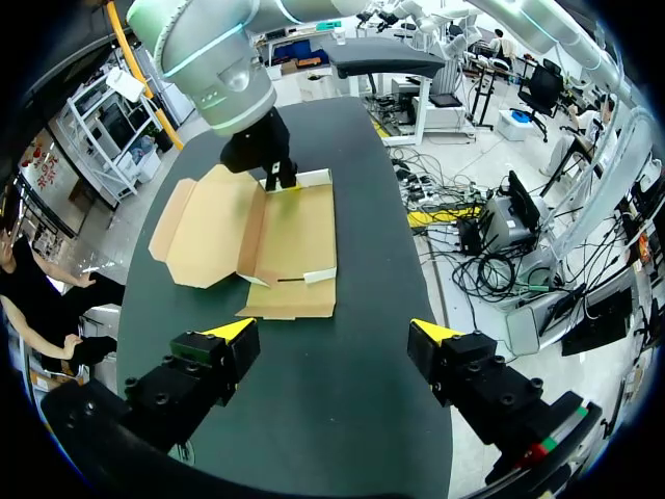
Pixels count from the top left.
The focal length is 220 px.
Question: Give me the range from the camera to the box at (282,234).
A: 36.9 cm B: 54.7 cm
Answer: A

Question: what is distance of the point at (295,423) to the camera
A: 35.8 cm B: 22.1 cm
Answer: B

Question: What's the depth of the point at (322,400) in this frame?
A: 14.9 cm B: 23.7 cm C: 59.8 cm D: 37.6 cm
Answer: B

